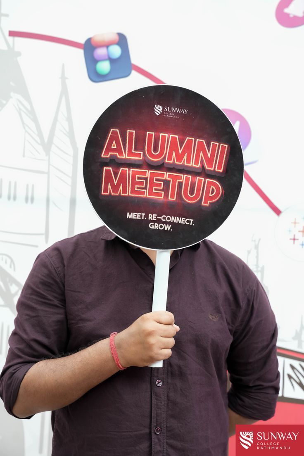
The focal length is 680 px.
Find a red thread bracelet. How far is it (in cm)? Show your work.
Location: (115, 351)
Edges: (110, 333), (120, 369)
Apparent span = sqrt((120 - 110)^2 + (369 - 333)^2) = 37 px
True span: about 6.3 cm
Depth = focal length * true span / apparent span = 680 * 6.3 / 37 = 115.8 cm
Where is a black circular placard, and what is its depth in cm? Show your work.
Location: (162, 167)
Edges: (160, 85), (167, 249)
Apparent span = sqrt((167 - 160)^2 + (249 - 85)^2) = 164 px
True span: about 28.3 cm
Depth = focal length * true span / apparent span = 680 * 28.3 / 164 = 117.3 cm
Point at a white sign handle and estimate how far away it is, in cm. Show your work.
Location: (161, 288)
Edges: (155, 367), (162, 250)
Apparent span = sqrt((162 - 155)^2 + (367 - 250)^2) = 117 px
True span: about 19.4 cm
Depth = focal length * true span / apparent span = 680 * 19.4 / 117 = 112.8 cm
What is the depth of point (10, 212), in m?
1.721
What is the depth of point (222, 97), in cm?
174.3
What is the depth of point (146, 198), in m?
1.164
